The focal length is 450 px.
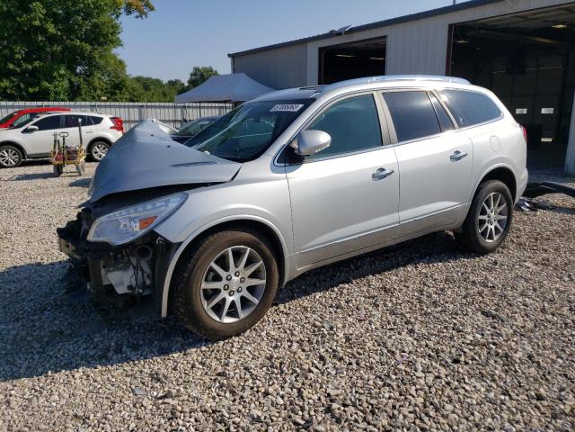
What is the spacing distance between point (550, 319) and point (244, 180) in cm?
260

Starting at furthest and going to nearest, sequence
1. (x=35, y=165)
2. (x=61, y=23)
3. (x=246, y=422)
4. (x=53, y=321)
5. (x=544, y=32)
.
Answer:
(x=61, y=23)
(x=544, y=32)
(x=35, y=165)
(x=53, y=321)
(x=246, y=422)

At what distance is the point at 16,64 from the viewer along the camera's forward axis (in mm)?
28250

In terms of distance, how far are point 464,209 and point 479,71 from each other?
2300cm

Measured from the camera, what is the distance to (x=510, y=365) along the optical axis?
2936mm

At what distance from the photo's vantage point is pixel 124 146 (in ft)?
12.4

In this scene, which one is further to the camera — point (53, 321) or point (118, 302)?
point (53, 321)

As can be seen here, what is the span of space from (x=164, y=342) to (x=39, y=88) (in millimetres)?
31315

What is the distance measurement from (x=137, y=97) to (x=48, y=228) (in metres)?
46.9

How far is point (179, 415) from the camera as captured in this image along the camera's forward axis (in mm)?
2568

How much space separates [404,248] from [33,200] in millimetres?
7032

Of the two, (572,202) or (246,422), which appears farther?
(572,202)

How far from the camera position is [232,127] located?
14.1 feet

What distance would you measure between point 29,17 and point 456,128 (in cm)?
3021

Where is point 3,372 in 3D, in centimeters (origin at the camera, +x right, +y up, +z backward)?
(-188, -103, -300)

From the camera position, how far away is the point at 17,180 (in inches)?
446

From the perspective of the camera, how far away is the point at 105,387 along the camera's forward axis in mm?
2848

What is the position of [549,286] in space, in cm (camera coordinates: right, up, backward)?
(239, -64, -414)

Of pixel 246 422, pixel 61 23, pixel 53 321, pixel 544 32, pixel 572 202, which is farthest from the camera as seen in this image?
pixel 61 23

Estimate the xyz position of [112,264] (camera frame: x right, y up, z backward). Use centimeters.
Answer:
(-119, -33, -309)

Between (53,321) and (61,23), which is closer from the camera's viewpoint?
(53,321)

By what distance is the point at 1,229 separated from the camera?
645 centimetres

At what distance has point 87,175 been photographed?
11742 mm
